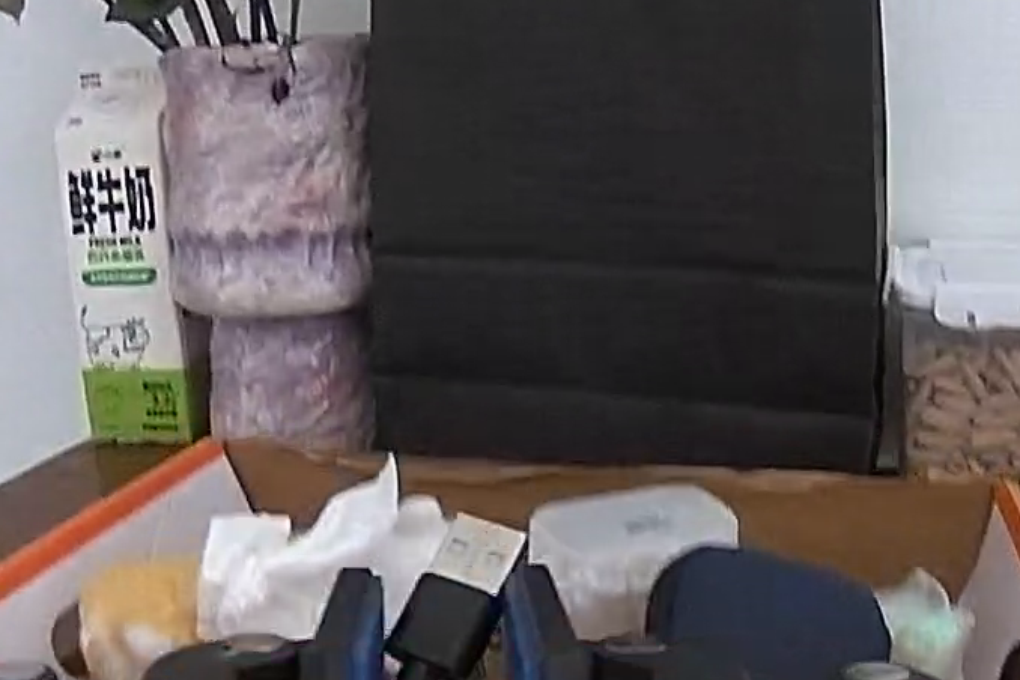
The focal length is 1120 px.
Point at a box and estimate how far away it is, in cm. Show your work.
Location: (142, 373)
Endpoints: (102, 71), (151, 441)
Span in pixels = √((151 - 102)² + (441 - 71)²) = 373 px
Real span ≈ 23.5 cm
Depth = focal length · real span / span in pixels = 1120 · 23.5 / 373 = 70.6 cm
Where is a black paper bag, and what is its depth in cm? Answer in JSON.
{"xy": [628, 54], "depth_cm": 49.9}
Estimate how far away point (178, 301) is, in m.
0.631
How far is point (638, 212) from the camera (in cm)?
51.2
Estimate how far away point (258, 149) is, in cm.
57.7
